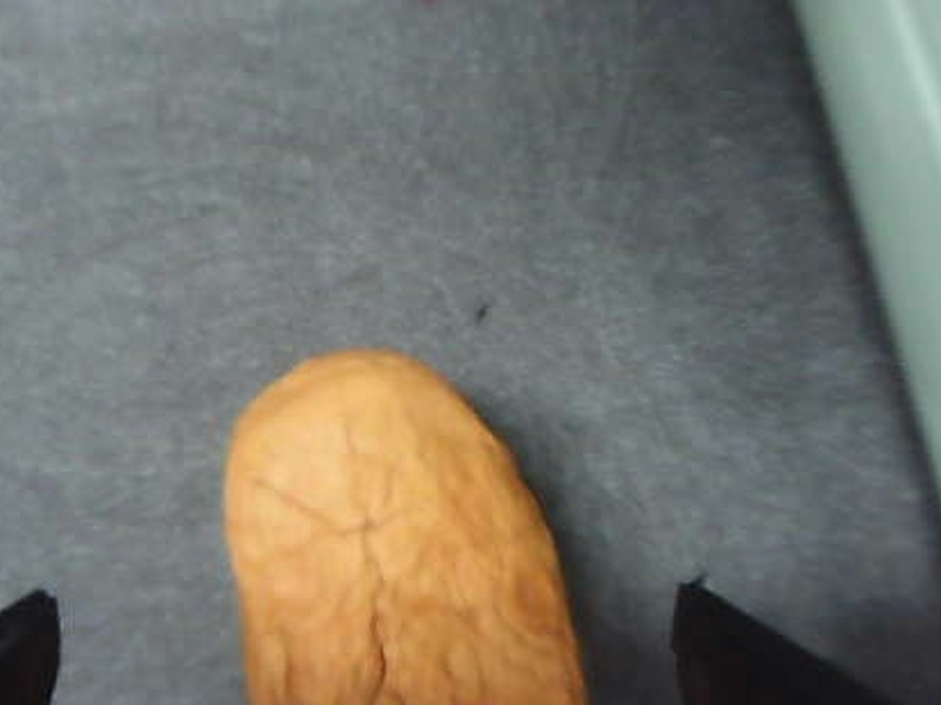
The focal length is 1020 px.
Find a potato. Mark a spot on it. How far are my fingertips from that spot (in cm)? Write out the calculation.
Where the fingertips would meet: at (373, 622), depth ≈ 12.3 cm
Potato: at (416, 681), depth ≈ 13.9 cm
Forward = object depth - fingertip depth = 13.9 - 12.3 = 1.6 cm
Right of the fingertips ≈ 0.6 cm
Down from the fingertips ≈ 1.2 cm
Total distance = √(forward² + right² + down²) = √(1.6² + 0.6² + 1.2²) = 2.1 cm
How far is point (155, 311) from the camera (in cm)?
19.0
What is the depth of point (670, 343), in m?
0.193
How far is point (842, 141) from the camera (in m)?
0.177
